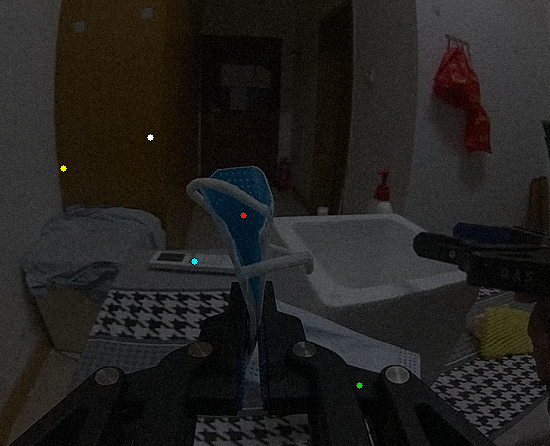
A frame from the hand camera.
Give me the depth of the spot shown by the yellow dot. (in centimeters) I'd say 125.3 centimetres.
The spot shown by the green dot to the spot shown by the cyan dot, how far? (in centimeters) Approximately 49.6 centimetres.
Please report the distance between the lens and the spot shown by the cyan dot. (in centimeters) Approximately 53.5 centimetres.
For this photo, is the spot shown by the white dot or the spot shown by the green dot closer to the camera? The nearer one is the spot shown by the green dot.
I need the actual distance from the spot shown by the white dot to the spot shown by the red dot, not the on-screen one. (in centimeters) Close to 139.8 centimetres.
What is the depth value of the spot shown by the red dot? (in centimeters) The spot shown by the red dot sits about 8.7 centimetres away.
